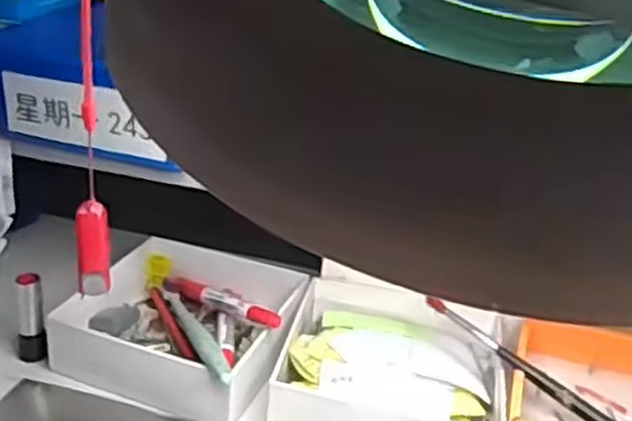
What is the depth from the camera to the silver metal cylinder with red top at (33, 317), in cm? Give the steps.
Edge pixels: (30, 272), (32, 363)
Actual size parallel to the image plane ≈ 6.0 cm
Size in pixels = √((32 − 30)² + (363 − 272)²) = 91 px
Focal length ≈ 780 px
Distance from the camera = focal length × actual size ÷ size in pixels = 780 × 6.0 ÷ 91 = 51.4 cm
